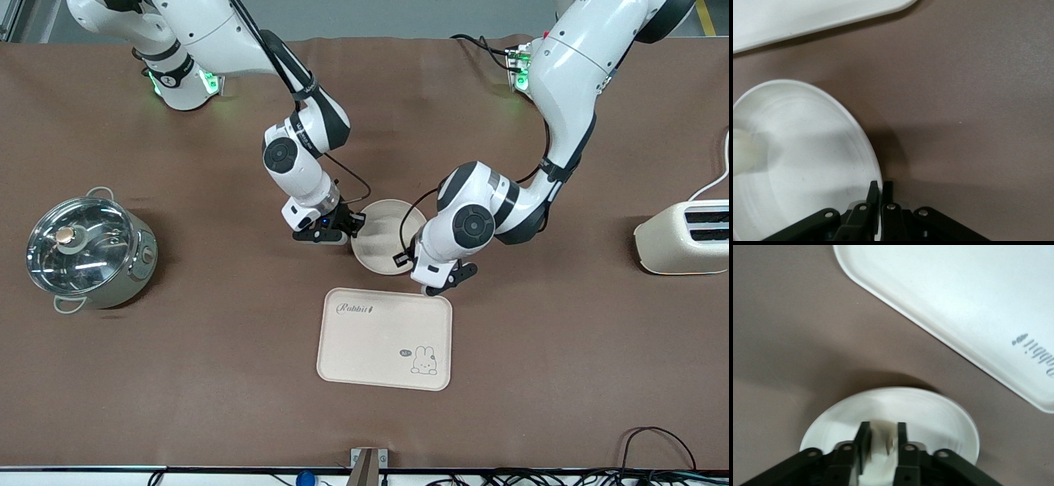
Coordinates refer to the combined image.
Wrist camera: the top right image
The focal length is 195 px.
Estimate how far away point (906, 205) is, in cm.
16.2
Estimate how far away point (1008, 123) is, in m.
0.133
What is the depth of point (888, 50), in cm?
15.7
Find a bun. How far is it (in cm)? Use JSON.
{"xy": [744, 151], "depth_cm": 18.8}
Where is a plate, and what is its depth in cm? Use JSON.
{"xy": [808, 151], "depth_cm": 18.9}
